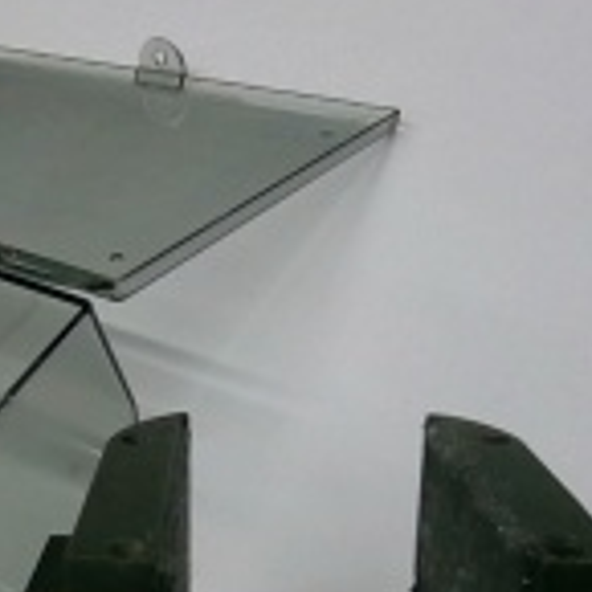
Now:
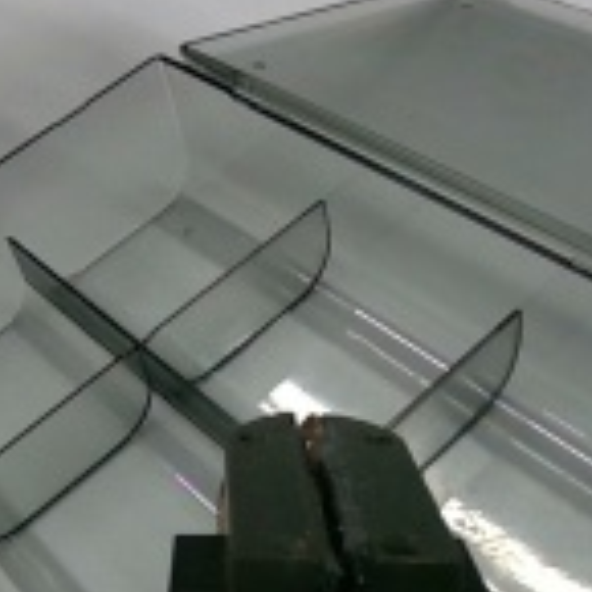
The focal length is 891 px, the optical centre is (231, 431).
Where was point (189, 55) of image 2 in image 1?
out of view
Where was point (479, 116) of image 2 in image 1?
out of view
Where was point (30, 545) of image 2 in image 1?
out of view
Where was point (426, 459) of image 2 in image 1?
out of view
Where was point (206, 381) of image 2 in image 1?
out of view
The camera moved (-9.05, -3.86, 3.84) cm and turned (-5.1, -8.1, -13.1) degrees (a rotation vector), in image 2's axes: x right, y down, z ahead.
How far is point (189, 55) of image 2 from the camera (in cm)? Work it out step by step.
In image 1: out of view, so can't triangulate
Estimated depth: about 23.4 cm
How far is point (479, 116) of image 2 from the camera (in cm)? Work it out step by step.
In image 1: out of view, so can't triangulate
Estimated depth: about 26.0 cm
